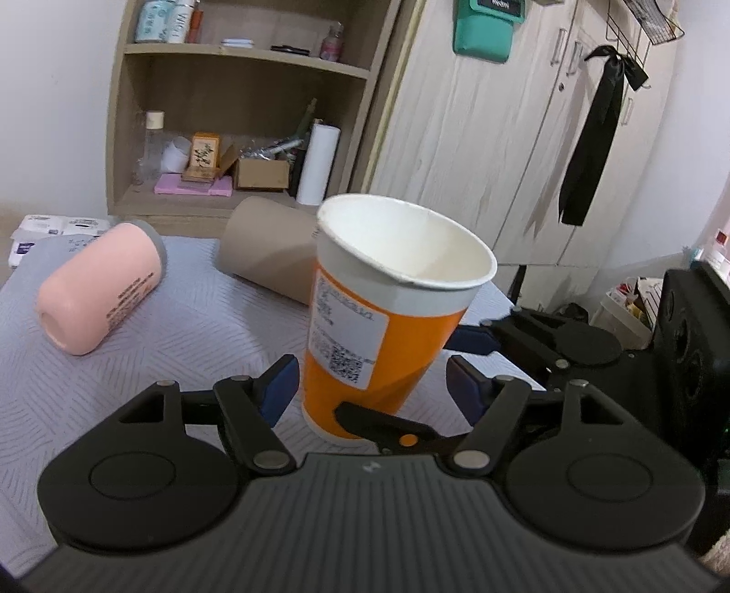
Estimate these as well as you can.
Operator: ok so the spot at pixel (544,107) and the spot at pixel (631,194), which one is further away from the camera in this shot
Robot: The spot at pixel (631,194).
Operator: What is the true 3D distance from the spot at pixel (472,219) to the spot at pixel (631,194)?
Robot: Roughly 84.1 centimeters.
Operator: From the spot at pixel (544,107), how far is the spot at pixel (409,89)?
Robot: Roughly 36.1 centimeters.
